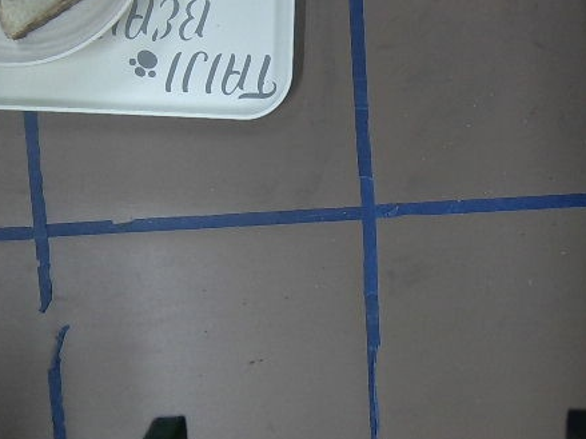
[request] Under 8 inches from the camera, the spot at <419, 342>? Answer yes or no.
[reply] No
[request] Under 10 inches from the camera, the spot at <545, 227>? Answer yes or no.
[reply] No
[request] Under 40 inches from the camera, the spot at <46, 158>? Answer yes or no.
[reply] Yes
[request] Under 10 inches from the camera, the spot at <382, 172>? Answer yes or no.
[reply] No
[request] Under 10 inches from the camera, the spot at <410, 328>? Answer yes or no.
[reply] No
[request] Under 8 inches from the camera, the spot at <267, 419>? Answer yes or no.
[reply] No
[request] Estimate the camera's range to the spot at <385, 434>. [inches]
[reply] 18.8 inches
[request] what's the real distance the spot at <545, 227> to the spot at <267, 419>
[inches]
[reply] 10.0 inches
